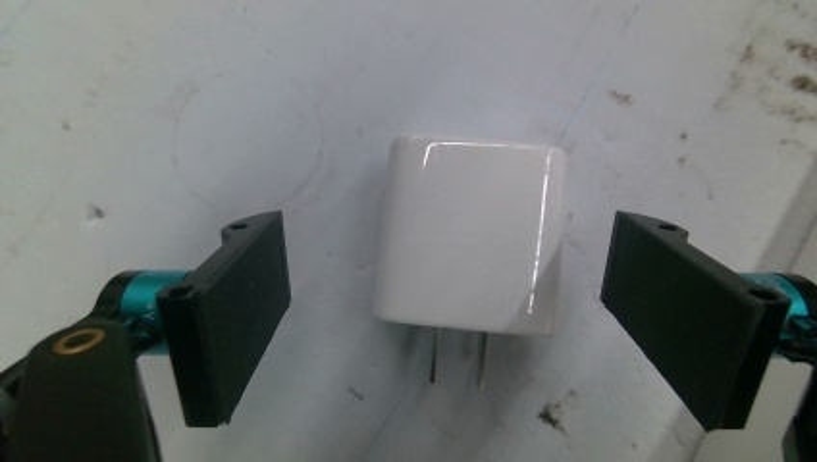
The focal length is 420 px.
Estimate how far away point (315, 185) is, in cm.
13.3
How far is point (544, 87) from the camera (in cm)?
13.7
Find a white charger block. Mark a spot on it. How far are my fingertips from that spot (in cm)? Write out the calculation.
Where the fingertips would meet: pixel (444, 258), depth ≈ 11.4 cm
White charger block: pixel (467, 276), depth ≈ 10.1 cm
Ahead = object depth - fingertip depth = 10.1 - 11.4 = -1.3 cm
Right of the fingertips ≈ 0.5 cm
Down from the fingertips ≈ 0.3 cm
Straight-line distance = √(ahead² + right² + down²) = √((-1.3)² + 0.5² + 0.3²) = 1.4 cm
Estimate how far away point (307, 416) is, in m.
0.123
